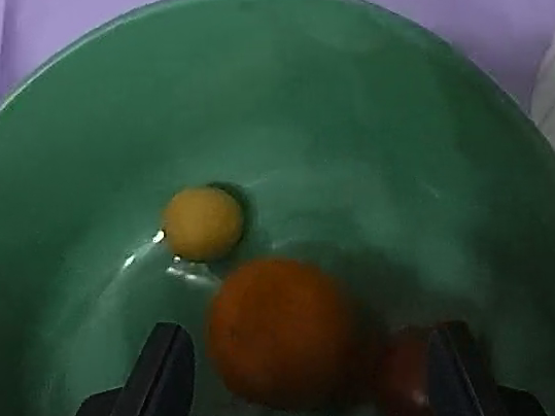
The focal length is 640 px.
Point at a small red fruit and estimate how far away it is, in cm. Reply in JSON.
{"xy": [404, 378], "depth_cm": 15.4}
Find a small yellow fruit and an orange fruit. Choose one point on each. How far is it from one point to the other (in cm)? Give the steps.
Small yellow fruit: at (203, 221), depth ≈ 20.2 cm
Orange fruit: at (283, 333), depth ≈ 15.5 cm
Gap across the image ≈ 3.7 cm
Depth gap = 20.2 - 15.5 = 4.7 cm
Straight-line distance = sqrt(gap across the image^2 + depth gap^2) = sqrt(3.7^2 + 4.7^2) = 6.0 cm
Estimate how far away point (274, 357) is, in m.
0.160
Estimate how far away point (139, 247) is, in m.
0.219
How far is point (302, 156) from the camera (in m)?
0.200
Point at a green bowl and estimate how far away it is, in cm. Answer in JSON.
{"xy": [423, 127], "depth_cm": 16.3}
